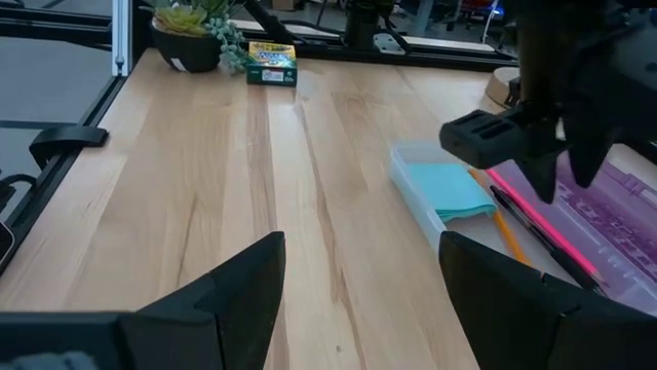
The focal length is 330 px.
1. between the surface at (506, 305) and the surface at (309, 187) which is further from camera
surface at (309, 187)
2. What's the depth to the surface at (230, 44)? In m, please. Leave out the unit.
0.468
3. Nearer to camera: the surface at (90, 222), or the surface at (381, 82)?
surface at (90, 222)
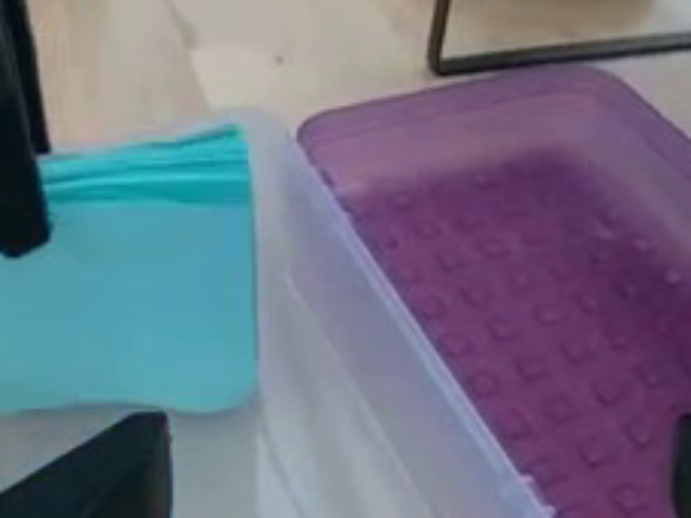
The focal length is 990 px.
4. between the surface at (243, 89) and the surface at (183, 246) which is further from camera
surface at (243, 89)
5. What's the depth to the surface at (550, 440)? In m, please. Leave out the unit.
0.285
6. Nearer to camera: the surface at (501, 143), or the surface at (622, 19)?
surface at (501, 143)
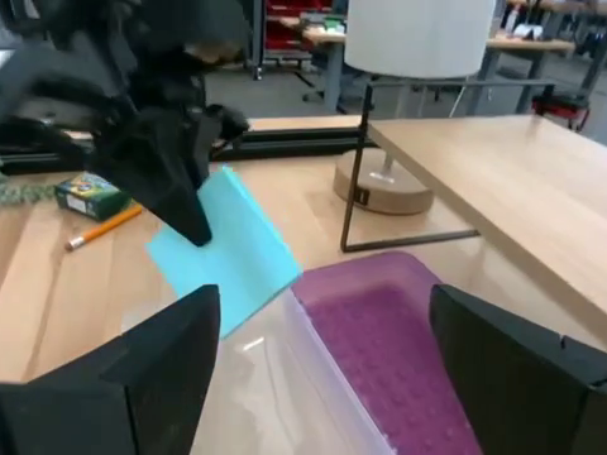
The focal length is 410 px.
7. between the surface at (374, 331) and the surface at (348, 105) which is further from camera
surface at (348, 105)
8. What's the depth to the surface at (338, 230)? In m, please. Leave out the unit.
0.484
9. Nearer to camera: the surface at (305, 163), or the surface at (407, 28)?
surface at (407, 28)
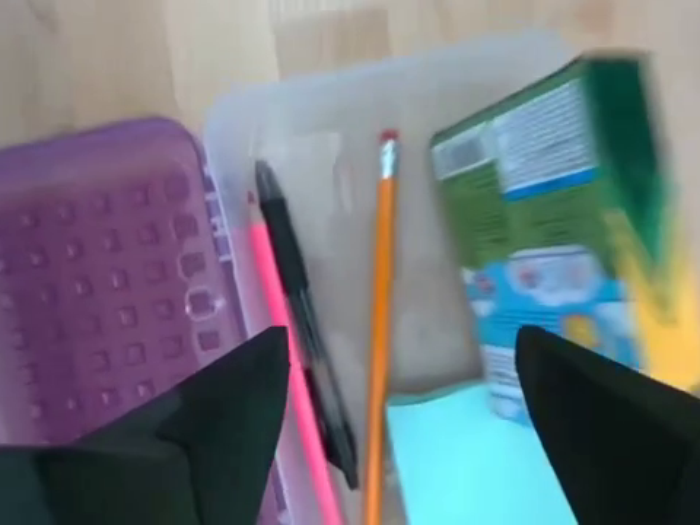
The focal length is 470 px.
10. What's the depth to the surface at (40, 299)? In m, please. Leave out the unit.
0.205
